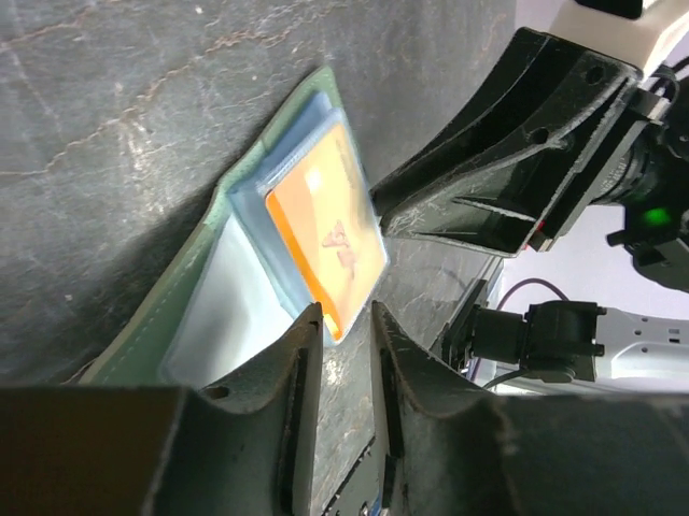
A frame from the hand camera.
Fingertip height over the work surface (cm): 4.1
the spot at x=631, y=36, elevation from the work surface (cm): 12.3
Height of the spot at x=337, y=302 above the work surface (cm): 1.7
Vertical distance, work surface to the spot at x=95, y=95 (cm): 0.0
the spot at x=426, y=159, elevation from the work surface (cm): 4.0
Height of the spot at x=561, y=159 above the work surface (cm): 10.1
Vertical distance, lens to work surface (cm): 10.8
